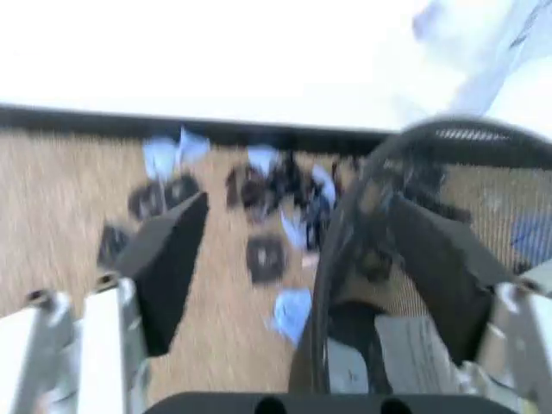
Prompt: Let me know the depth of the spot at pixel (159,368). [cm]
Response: 35.9 centimetres

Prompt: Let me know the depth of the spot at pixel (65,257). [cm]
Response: 39.7 centimetres

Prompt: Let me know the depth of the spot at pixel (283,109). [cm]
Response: 42.8 centimetres

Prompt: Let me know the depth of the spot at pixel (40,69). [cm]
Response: 36.9 centimetres

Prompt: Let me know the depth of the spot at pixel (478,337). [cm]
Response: 8.3 centimetres

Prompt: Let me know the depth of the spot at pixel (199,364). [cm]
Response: 36.5 centimetres

